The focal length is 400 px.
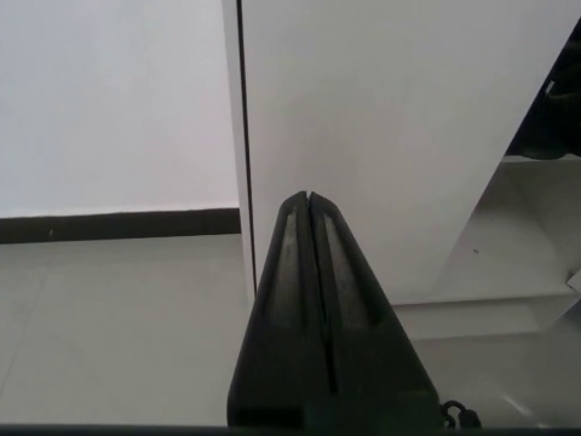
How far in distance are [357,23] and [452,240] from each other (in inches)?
10.48

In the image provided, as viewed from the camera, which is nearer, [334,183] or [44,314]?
[334,183]

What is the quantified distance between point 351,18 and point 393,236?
22.8 centimetres

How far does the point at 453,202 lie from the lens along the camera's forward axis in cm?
38.1

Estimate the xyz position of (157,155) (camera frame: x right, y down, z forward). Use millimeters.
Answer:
(-201, -94, 587)

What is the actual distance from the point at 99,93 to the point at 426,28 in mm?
430

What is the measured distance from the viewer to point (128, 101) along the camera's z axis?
52.3cm

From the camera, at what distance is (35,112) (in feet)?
1.705

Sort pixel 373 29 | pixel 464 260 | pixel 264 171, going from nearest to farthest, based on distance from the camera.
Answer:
pixel 373 29 < pixel 264 171 < pixel 464 260

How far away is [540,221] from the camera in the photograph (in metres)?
0.603

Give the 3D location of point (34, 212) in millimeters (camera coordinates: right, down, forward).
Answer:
(-428, -9, 634)

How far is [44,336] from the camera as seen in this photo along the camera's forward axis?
1.930 ft

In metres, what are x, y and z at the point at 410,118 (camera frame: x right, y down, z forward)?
(0.092, -0.076, 0.303)

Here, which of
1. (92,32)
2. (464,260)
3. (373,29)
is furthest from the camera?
(464,260)

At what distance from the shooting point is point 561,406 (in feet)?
1.865

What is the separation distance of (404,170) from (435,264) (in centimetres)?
16.7

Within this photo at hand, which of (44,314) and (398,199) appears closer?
(398,199)

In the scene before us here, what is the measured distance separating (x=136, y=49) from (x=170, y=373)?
447 mm

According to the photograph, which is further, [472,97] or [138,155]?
[138,155]

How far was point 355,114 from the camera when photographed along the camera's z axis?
294mm

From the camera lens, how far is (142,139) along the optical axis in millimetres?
565

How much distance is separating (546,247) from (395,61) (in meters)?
0.457

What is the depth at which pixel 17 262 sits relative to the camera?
654 mm
